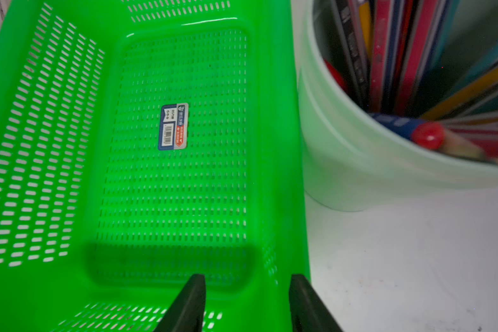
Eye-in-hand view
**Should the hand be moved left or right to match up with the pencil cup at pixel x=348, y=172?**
right

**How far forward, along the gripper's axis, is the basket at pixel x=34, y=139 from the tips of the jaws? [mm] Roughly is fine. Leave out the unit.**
124

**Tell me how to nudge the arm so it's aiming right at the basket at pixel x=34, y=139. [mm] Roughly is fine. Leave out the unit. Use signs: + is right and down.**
-196, -17

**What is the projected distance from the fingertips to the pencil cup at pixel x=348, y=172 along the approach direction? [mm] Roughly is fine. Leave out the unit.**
32

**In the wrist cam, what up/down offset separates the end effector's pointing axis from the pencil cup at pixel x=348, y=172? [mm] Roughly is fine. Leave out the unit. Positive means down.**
-36

